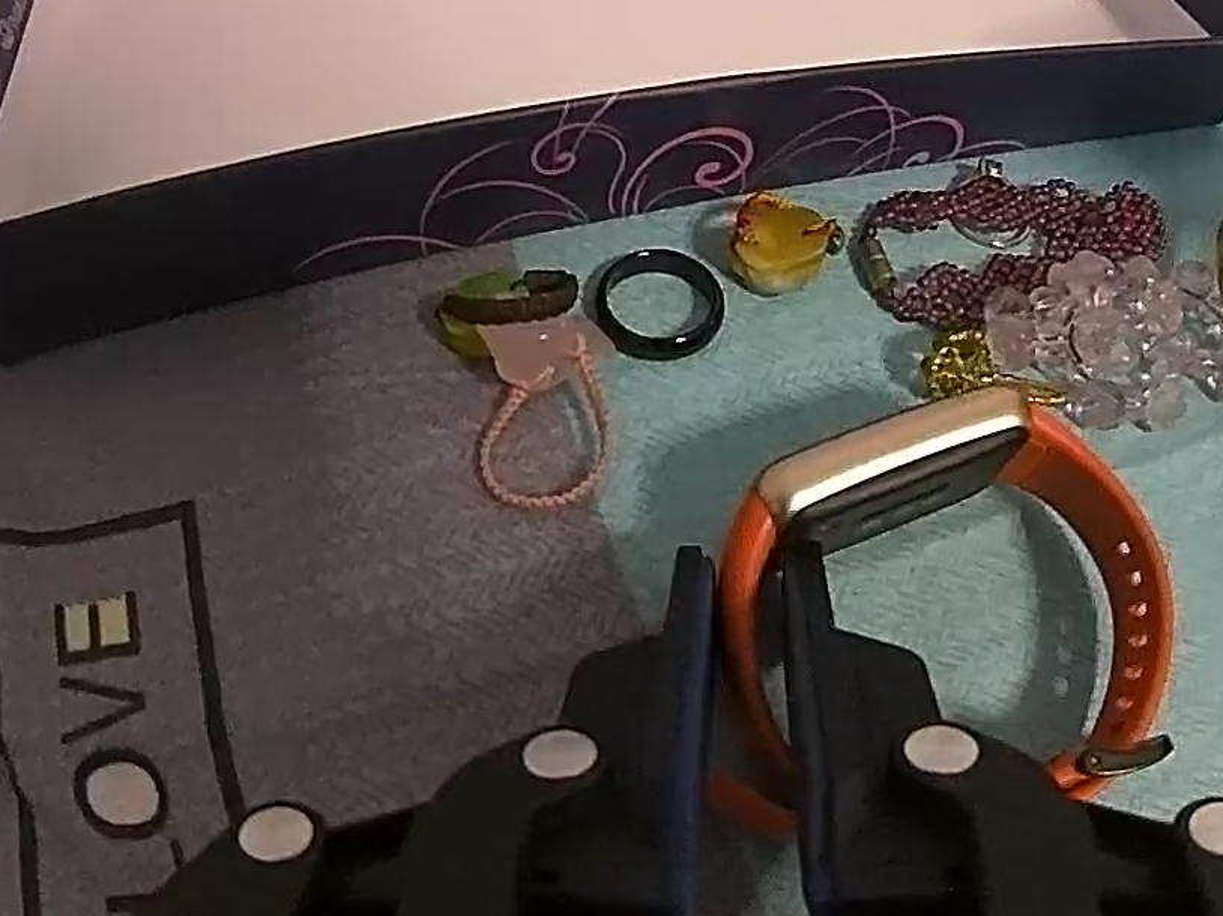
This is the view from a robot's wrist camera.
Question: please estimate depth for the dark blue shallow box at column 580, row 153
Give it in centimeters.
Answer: Approx. 15.1 cm

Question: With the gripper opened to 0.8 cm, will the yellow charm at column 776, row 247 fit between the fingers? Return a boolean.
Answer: False

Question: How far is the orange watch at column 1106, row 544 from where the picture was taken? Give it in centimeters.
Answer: Approx. 13.4 cm

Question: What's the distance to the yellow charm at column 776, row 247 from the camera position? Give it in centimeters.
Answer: Approx. 16.2 cm

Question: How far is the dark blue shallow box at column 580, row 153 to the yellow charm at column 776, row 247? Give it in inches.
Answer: Approx. 1.5 in

